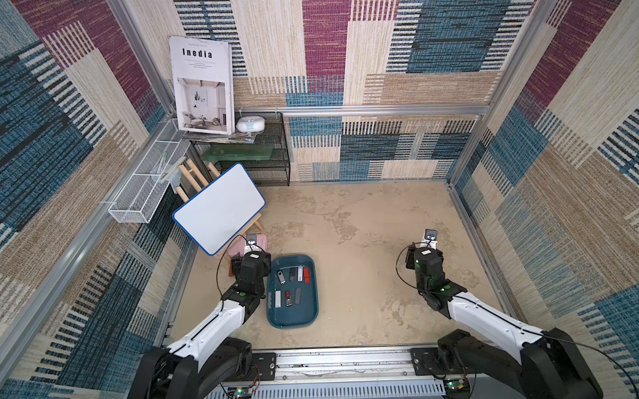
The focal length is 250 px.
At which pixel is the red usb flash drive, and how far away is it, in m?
(307, 279), 0.910 m
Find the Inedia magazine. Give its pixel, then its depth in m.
(203, 75), 0.777 m
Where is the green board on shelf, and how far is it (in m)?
(215, 152), 1.012 m
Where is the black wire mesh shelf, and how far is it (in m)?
(266, 162), 1.171 m
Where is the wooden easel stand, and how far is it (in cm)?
(194, 183), 82.5 cm
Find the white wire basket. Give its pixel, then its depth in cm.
(135, 204), 70.9 cm
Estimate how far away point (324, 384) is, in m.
0.74
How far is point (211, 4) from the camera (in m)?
0.71
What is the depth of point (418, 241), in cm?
102.6
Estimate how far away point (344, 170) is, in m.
1.22
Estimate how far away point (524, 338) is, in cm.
45.3
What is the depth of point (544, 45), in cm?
74.1
